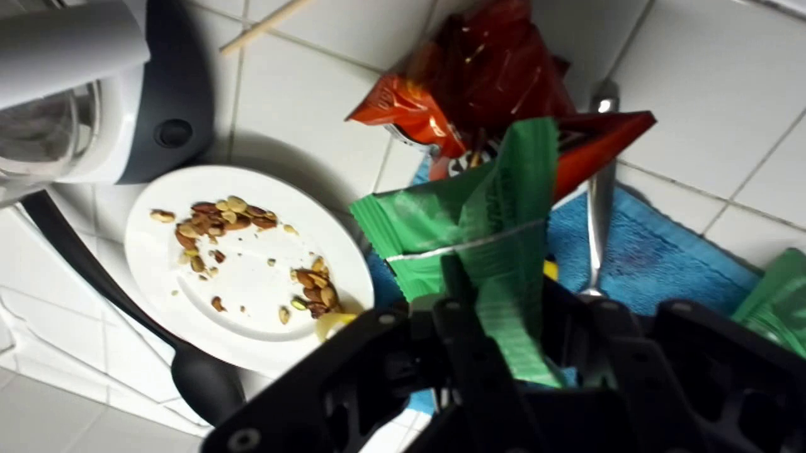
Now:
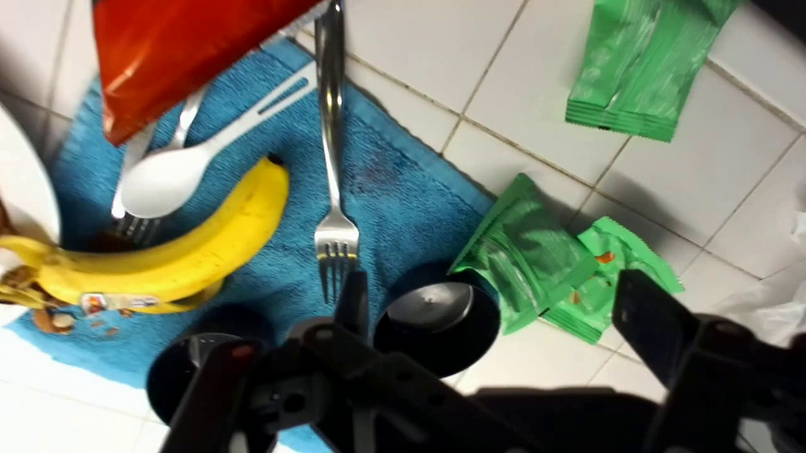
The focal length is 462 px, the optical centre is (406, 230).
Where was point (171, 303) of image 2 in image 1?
hidden
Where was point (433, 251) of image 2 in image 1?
hidden
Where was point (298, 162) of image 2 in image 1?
[561, 251]
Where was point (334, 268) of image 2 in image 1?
hidden
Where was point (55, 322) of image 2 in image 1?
hidden
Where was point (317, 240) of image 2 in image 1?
hidden
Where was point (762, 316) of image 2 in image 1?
out of view
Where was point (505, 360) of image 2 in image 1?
hidden
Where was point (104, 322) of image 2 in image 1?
hidden
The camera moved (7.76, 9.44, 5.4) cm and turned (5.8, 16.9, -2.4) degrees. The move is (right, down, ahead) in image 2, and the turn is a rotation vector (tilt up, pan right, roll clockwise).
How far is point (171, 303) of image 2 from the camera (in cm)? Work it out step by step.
In image 1: hidden, so can't triangulate
Depth by eye ≈ 30.5 cm
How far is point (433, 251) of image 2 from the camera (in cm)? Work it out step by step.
In image 1: hidden, so can't triangulate
Depth by eye ≈ 33.0 cm
